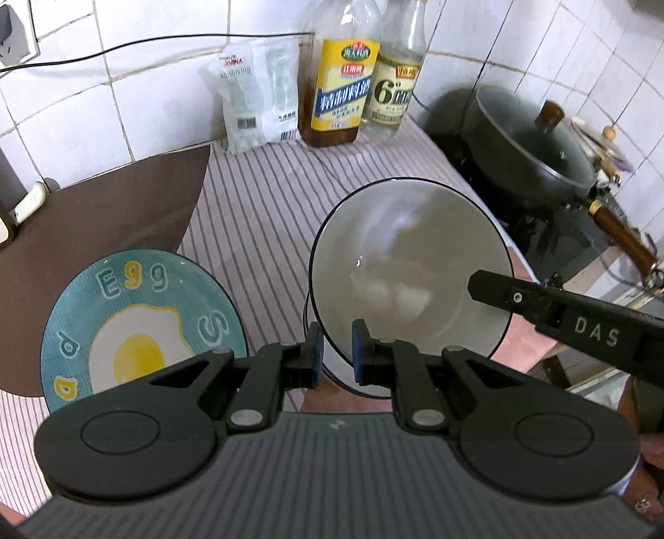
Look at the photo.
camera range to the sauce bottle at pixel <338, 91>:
344 mm
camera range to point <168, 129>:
353 mm
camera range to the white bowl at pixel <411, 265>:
205 mm
